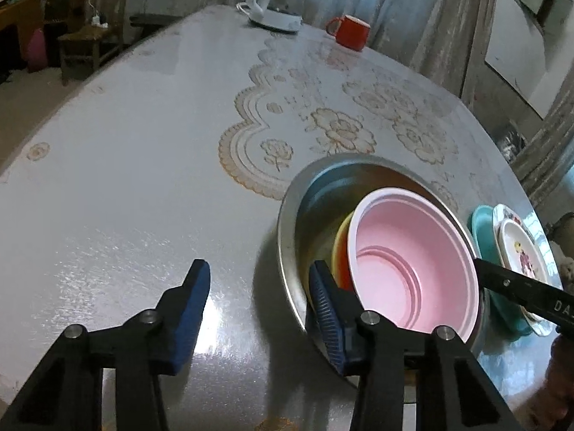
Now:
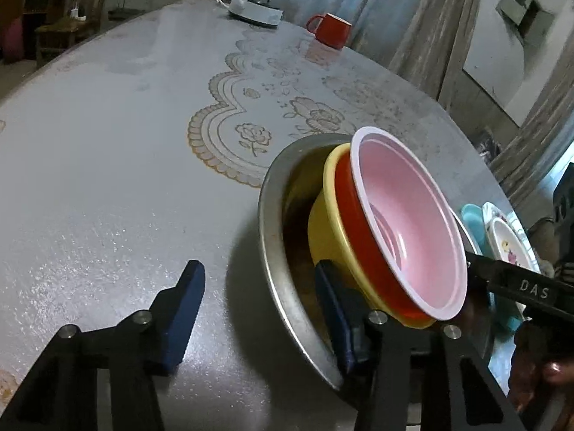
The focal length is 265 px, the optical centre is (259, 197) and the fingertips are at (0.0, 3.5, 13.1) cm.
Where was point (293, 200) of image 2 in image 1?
[308, 214]
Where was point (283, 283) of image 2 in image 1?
[295, 288]
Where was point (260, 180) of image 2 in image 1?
[282, 193]
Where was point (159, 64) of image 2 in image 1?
[185, 80]
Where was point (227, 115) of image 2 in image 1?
[252, 132]
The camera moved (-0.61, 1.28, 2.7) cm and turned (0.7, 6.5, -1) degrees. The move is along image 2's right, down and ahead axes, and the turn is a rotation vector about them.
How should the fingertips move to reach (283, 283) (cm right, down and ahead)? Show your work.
Match in image 1: (295, 288)
Lens distortion: small
Corrected for the turn = (295, 288) rotated by (-0.7, -6.5, 1) degrees = (263, 291)
Shift in x = 263 - 283 = -20 px
Pixels from centre = 263 - 259 = 4 px
Depth = (focal length · move right - pixels from centre · move ahead) / shift = (265 · (-0.61) - 4 · 2.7) / (-20) = (-161.65 - 10.8) / (-20) = -172.45 / (-20) = 8.6 cm
Right of the camera = (x - centre x) · depth / focal length = (283 - 259) · 8.6 / 265 = 0.8 cm
Down from the camera = (y - centre y) · depth / focal length = (283 - 197) · 8.6 / 265 = 2.8 cm
Offset = (right, down, depth) - fingertips = (0.8, 2.8, 8.6) - (0.0, 3.5, 13.1) = (0.8, -0.7, -4.5) cm
Would the fingertips close on that exact spot? maybe
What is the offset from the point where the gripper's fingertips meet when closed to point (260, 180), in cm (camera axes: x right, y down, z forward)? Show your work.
Match in image 1: (282, 193)
Lens distortion: too large to triangulate
Depth by eye ≈ 19.4 cm
Right of the camera = (x - centre x) · depth / focal length = (260 - 259) · 19.4 / 265 = 0.1 cm
Down from the camera = (y - centre y) · depth / focal length = (180 - 197) · 19.4 / 265 = -1.2 cm
Offset = (right, down, depth) - fingertips = (0.1, -1.2, 19.4) - (0.0, 3.5, 13.1) = (0.1, -4.7, 6.3) cm
Would the fingertips close on that exact spot? no
